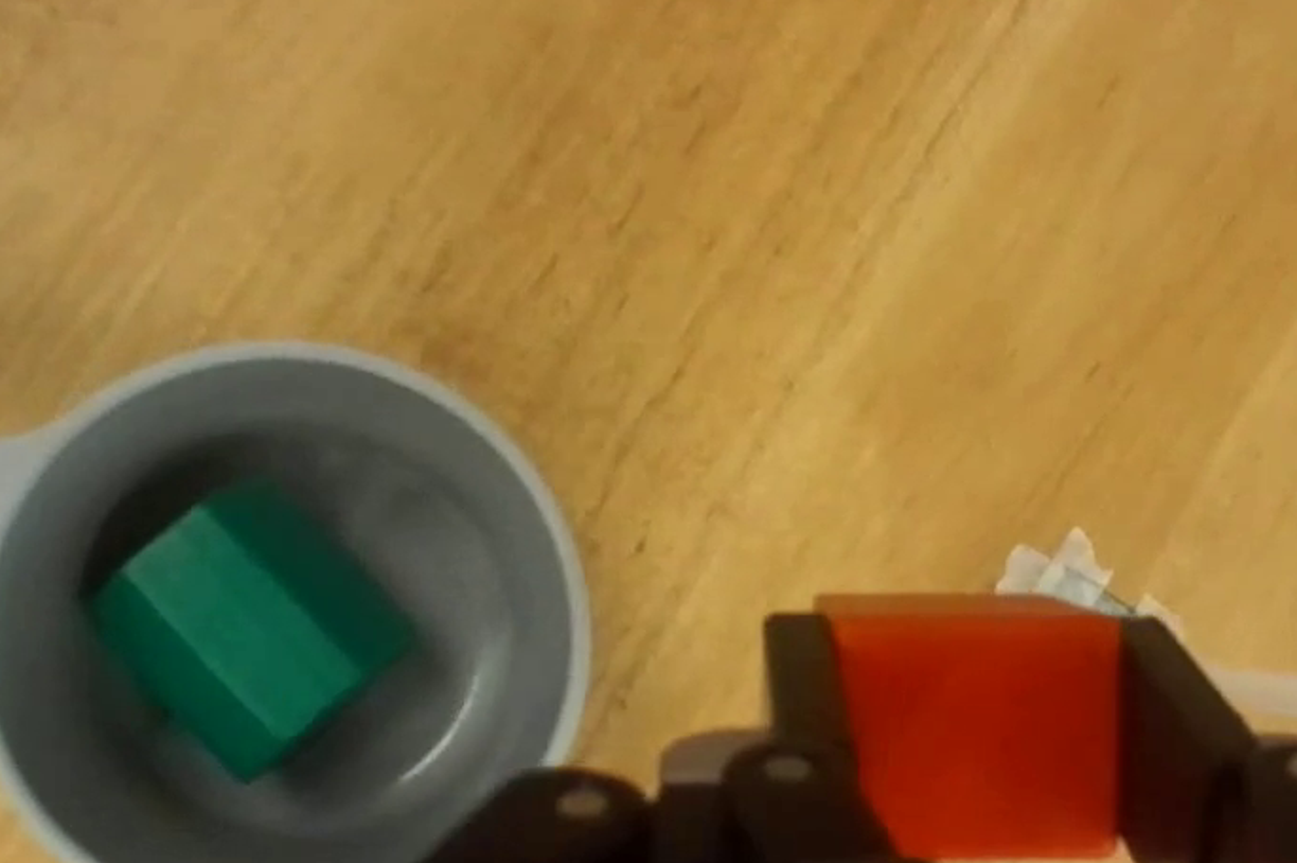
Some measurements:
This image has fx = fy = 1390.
(1) Tell me if the green block at pixel x=250, y=625 would slide into a 0.02 metres opening without touching the sides.
Solution: No
(2) Which is closer to the camera if you compare the green block at pixel x=250, y=625 and the red block at pixel x=981, y=737?
Solution: red block
(3) In three-dimensional space, how far apart are the green block at pixel x=250, y=625 and the grey pot at pixel x=462, y=485 (m)? Just the number.
Solution: 0.043
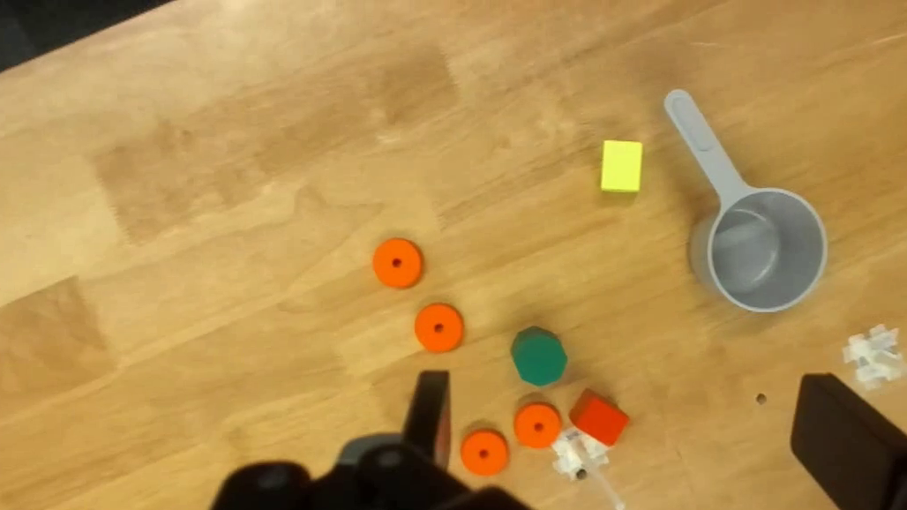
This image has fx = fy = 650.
(4) In three-dimensional space, how far apart are the pot at pixel x=793, y=251 and the green block at pixel x=538, y=357 (m)? Just the number.
Solution: 0.210
